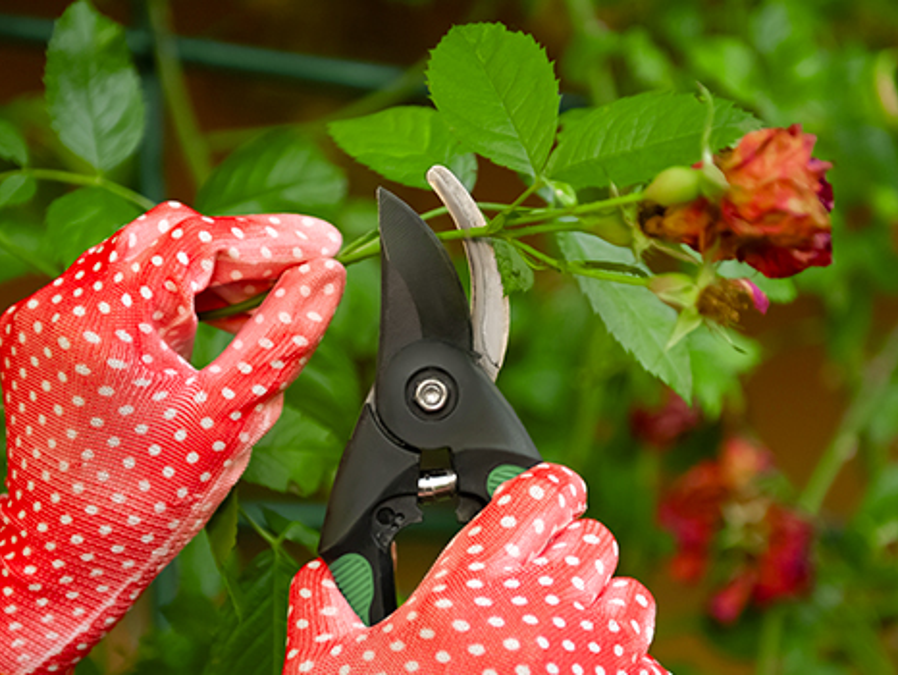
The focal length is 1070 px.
The estimated depth of the curved cutting blade at (478,272) from the camera is 11.9 inches.
The curved cutting blade at (478,272) and the serrated leaf at (640,137) are 2.3 inches apart.
In this image, the depth of the black shear blade at (417,284) is roughly 11.6 inches.
